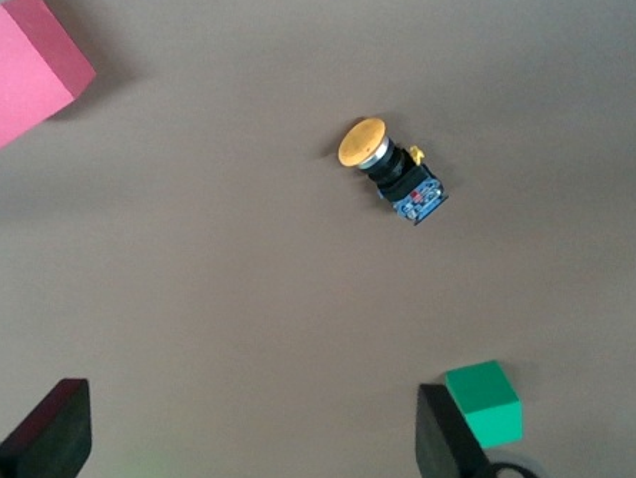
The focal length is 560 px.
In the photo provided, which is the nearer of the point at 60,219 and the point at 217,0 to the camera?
the point at 217,0

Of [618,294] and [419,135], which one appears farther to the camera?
[618,294]

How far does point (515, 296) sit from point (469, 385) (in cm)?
8.9

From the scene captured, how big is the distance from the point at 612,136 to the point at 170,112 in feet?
1.068

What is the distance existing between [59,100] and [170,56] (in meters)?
0.083

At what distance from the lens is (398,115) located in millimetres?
389

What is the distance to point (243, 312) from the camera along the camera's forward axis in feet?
1.501

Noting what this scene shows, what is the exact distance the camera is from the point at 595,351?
21.18 inches

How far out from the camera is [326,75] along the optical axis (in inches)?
14.43

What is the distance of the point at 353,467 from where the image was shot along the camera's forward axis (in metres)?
0.578

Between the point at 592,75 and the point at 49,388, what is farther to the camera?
the point at 49,388

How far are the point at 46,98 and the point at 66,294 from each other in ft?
0.615

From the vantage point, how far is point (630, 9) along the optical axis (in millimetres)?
374

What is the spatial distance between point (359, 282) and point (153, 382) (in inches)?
7.87

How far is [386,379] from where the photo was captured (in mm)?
520

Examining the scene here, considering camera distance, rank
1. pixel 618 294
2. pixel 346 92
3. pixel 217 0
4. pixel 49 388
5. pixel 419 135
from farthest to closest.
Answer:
pixel 618 294 → pixel 49 388 → pixel 419 135 → pixel 346 92 → pixel 217 0

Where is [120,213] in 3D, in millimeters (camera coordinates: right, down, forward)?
(-144, -18, 396)

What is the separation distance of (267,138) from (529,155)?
0.647 feet

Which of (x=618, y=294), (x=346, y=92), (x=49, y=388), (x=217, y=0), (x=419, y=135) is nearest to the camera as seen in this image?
(x=217, y=0)

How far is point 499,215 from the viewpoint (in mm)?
445

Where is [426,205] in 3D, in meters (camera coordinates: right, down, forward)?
(0.076, -0.024, 0.396)

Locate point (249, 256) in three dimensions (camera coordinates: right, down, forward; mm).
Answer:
(-54, 13, 431)

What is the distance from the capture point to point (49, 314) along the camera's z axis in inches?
16.99
